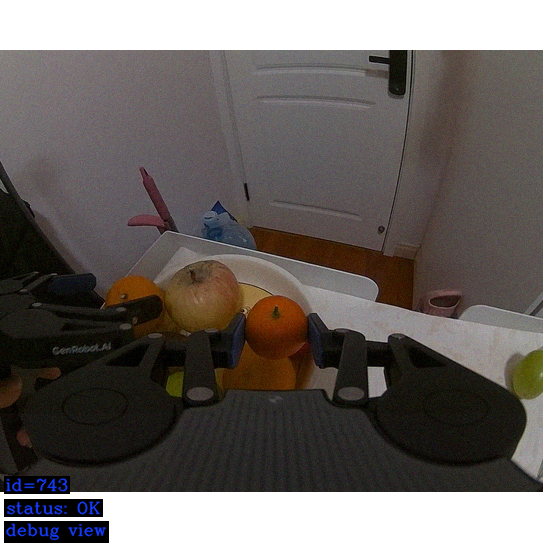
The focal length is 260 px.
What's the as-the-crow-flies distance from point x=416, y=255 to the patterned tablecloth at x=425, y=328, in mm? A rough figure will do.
1128 millimetres
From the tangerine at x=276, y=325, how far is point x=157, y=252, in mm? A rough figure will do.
240 millimetres
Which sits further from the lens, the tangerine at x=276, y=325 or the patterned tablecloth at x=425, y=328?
The patterned tablecloth
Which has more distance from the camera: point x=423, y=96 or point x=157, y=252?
Point x=423, y=96
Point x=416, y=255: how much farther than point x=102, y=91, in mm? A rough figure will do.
707 millimetres
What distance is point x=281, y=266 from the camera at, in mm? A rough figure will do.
273 millimetres
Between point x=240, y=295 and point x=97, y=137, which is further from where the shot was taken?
Point x=97, y=137
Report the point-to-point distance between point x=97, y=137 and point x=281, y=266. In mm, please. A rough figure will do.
676 millimetres
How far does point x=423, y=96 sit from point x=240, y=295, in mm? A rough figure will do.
945 millimetres
